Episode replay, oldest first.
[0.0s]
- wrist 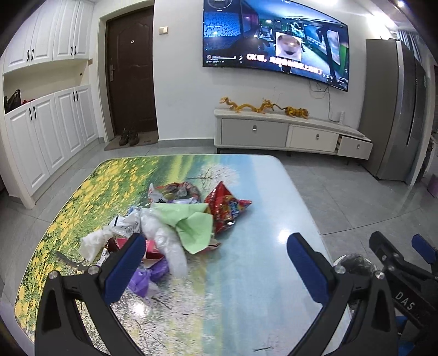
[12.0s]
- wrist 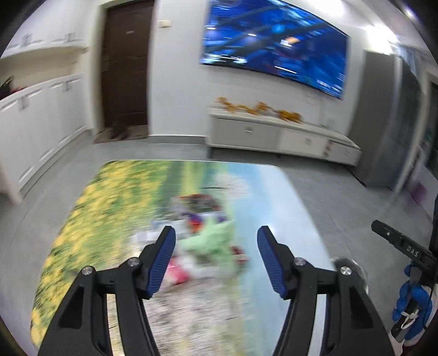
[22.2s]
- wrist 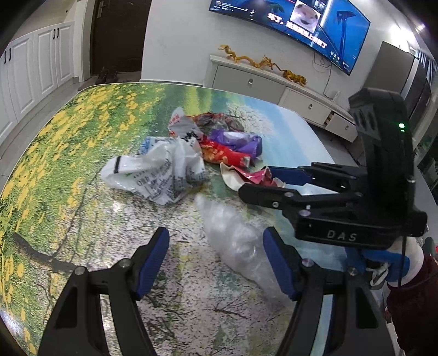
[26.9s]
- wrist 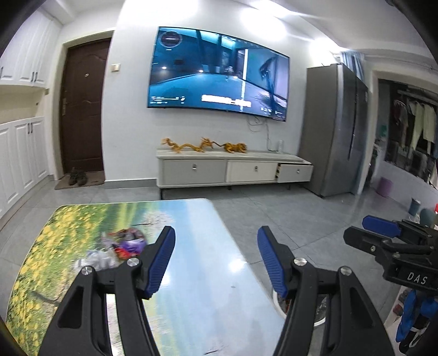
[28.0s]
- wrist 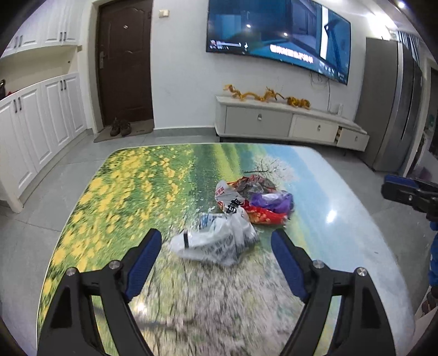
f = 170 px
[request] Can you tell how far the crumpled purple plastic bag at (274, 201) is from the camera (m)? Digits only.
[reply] 0.225
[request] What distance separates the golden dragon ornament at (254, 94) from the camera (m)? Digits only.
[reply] 1.282
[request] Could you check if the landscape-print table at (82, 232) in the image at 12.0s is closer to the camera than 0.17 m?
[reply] no
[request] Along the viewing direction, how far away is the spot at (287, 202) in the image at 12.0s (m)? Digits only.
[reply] 0.399
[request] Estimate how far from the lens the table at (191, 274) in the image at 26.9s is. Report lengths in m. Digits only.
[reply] 0.294
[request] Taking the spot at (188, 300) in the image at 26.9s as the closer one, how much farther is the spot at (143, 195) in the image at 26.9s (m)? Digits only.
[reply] 1.268
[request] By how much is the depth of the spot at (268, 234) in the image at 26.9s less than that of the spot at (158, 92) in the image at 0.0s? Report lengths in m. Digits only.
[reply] 1.272
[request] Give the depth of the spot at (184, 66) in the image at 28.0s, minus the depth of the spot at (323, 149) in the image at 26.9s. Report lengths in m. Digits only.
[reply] -0.558
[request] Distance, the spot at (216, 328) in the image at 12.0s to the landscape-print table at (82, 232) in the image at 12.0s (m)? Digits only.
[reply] 0.308
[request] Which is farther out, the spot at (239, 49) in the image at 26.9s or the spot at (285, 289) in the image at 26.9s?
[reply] spot at (239, 49) in the image at 26.9s
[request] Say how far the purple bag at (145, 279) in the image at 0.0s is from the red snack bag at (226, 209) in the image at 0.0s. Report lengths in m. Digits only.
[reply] 0.169
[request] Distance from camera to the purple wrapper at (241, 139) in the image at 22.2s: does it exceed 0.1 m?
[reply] yes
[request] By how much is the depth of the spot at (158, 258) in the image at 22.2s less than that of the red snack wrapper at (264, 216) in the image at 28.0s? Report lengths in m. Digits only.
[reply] 0.120
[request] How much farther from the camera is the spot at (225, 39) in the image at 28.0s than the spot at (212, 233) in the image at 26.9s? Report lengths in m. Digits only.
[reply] 0.554
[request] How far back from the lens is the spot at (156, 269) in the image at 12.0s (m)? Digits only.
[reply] 0.075
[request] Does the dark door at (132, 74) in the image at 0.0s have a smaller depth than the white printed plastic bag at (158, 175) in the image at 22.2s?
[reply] no
